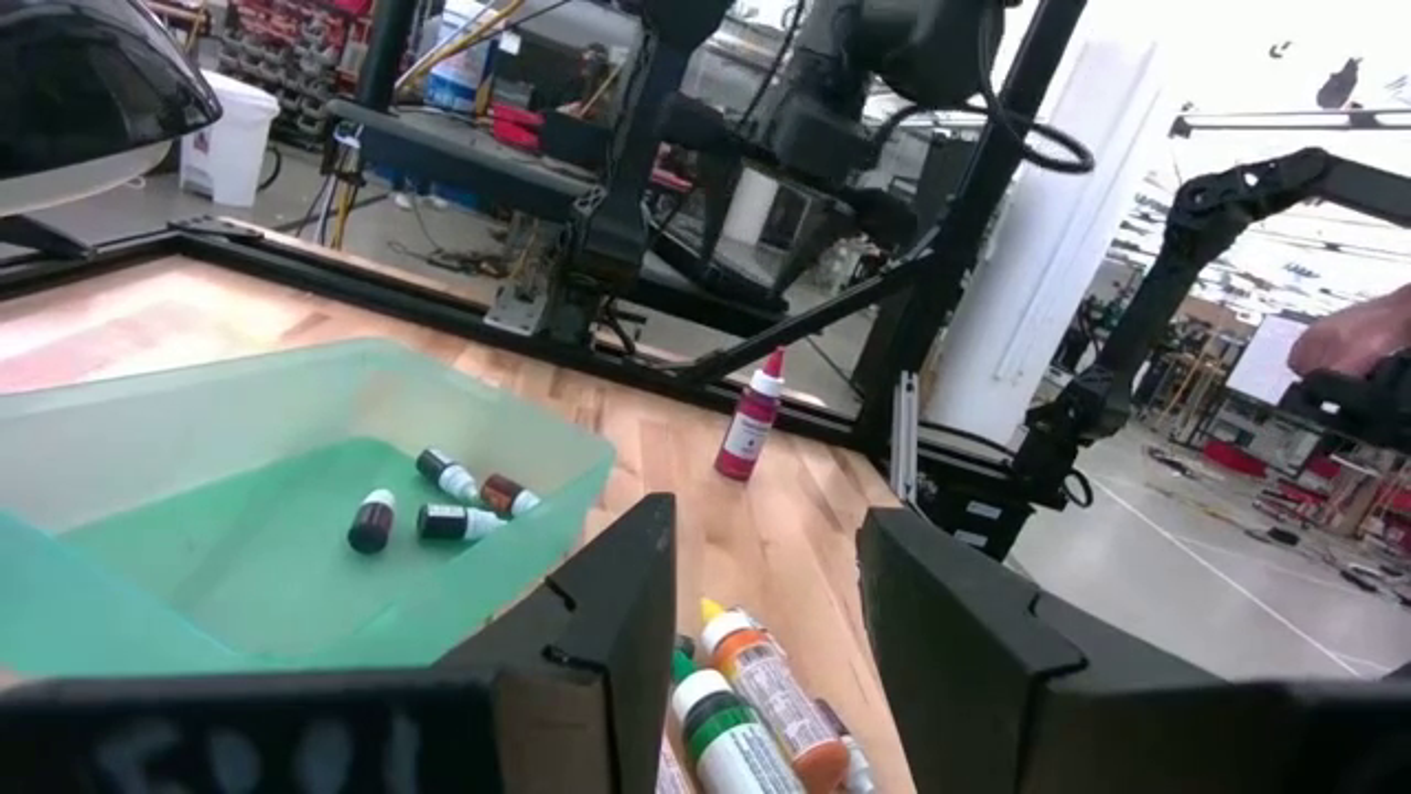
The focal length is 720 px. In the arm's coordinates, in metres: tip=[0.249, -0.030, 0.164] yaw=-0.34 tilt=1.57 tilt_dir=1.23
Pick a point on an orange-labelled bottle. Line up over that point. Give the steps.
Orange-labelled bottle: at (741, 651)
Where the gripper would land: below the picture
Offset right in the picture ≈ 0.059 m
Offset up in the picture ≈ 0.175 m
Picture right, in the arm's axes = (cos(yaw), sin(yaw)) = (cos(-0.34), sin(-0.34)) = (0.943, -0.333)
Picture up, in the arm's axes = (-sin(yaw), cos(yaw)) = (0.333, 0.943)
Move = offset right × picture right + offset up × picture up = 0.059 × (0.943, -0.333) + 0.175 × (0.333, 0.943) = (0.114, 0.145) m
Target = tip + move = (0.249, -0.030) + (0.114, 0.145) = (0.363, 0.115) m
Length of the move = √(0.114² + 0.145²) = 0.184 m
Lined up already (within 0.02 m)? 0.184 ≥ 0.02, so no
